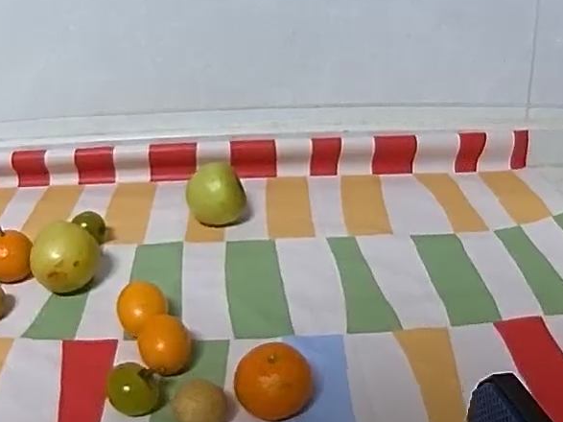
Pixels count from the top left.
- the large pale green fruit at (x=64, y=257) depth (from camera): 0.386m
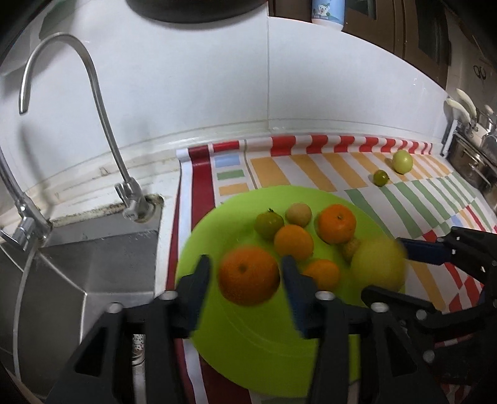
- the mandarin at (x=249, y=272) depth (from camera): 0.100m
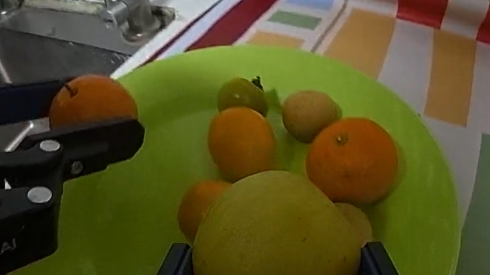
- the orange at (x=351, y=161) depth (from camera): 0.166m
